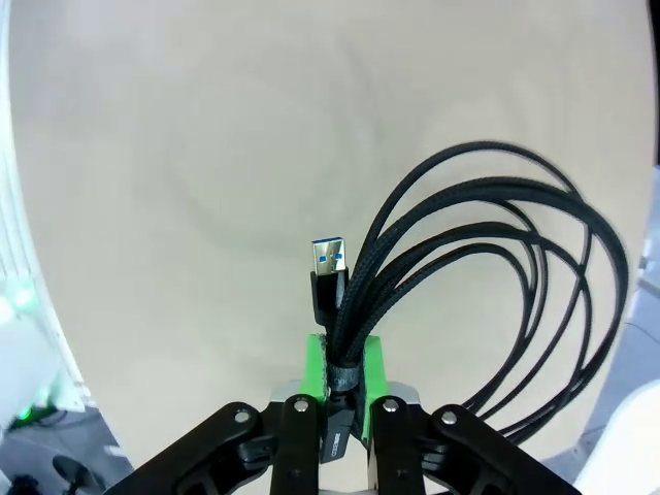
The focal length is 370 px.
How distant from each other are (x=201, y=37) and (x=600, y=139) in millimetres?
332

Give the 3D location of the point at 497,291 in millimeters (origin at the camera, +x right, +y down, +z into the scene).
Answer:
(144, 31, 299)

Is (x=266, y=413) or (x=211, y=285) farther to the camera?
(x=211, y=285)

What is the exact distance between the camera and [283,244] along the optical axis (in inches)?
10.63

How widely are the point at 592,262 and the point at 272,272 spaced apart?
0.298 meters

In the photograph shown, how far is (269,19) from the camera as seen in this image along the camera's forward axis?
0.212 metres

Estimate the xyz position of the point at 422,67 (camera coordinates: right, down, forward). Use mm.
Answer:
(63, -130, 231)

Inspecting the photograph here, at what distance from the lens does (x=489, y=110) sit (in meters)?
0.244

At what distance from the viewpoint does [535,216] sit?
0.908 feet

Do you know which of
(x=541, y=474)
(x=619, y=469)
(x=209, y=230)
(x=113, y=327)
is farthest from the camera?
(x=619, y=469)

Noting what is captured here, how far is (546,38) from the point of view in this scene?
224mm

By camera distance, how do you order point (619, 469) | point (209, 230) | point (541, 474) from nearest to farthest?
point (541, 474) → point (209, 230) → point (619, 469)

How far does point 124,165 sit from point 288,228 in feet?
0.434

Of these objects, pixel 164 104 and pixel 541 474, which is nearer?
pixel 541 474

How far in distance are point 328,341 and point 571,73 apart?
287 millimetres

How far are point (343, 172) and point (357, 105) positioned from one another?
4.8 cm

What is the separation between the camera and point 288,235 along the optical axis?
26.8cm

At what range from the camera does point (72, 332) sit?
28.4 centimetres

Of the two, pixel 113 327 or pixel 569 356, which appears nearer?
pixel 113 327

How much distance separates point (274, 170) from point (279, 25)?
10.2cm

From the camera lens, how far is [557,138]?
254 millimetres

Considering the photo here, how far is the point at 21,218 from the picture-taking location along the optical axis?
0.379 metres

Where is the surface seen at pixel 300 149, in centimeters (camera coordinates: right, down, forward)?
(-2.1, -7.2, 24.6)
